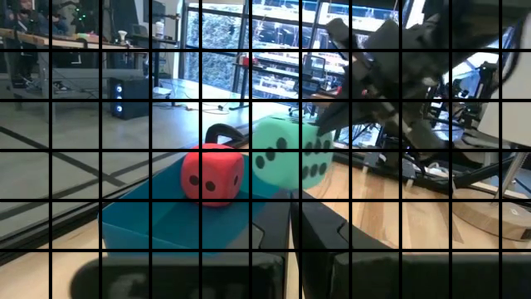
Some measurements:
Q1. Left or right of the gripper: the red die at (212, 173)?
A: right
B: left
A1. B

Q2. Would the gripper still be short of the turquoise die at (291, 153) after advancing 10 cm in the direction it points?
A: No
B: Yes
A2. B

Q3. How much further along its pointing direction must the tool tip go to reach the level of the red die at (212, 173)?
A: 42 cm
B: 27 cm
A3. B

